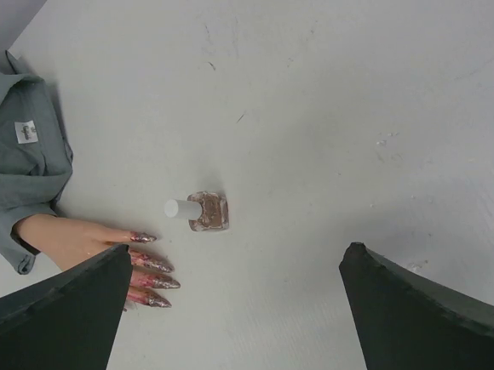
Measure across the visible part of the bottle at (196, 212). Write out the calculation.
Real size ≈ 3.3 cm
Edges: (196, 193), (196, 230)
Size in pixels = 230 - 193 = 37 px
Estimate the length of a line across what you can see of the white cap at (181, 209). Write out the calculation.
Real size ≈ 3.3 cm
Edges: (164, 207), (201, 212)
Size in pixels = √((201 - 164)² + (212 - 207)²) = 37 px
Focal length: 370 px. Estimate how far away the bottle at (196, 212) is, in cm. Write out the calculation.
Depth = focal length · real size / size in pixels = 370 · 3.3 / 37 = 33.0 cm
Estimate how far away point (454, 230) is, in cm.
25.1
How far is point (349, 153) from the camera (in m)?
0.293
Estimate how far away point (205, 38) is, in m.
0.379
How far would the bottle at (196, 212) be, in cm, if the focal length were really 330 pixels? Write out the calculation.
Depth = focal length · real size / size in pixels = 330 · 3.3 / 37 = 29.4 cm
